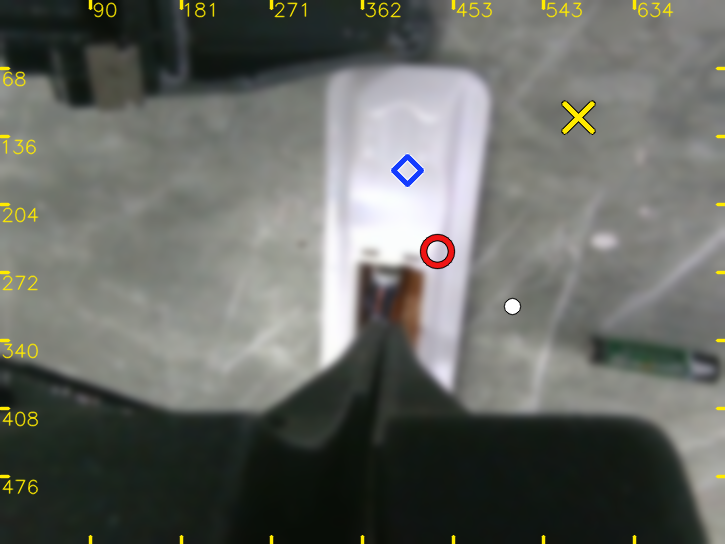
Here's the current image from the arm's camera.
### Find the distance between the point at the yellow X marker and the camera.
14.6 cm

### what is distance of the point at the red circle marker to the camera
16.3 cm

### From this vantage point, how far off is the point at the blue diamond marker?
15.7 cm

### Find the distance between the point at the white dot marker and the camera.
17.3 cm

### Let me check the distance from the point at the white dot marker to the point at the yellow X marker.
6.7 cm

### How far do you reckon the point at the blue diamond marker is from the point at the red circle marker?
2.8 cm

